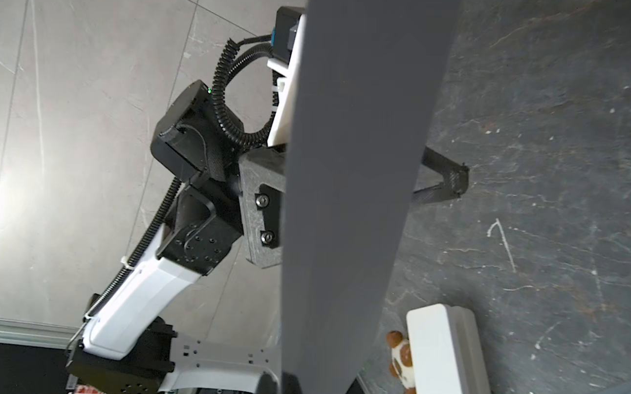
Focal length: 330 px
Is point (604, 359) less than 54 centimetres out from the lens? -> Yes.
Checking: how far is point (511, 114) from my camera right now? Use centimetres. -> 49.0 centimetres.
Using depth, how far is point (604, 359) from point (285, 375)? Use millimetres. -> 396 millimetres.
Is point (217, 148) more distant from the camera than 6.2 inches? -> Yes.
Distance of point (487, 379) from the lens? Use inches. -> 16.6 inches.
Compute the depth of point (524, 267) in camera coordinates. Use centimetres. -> 42.2 centimetres.
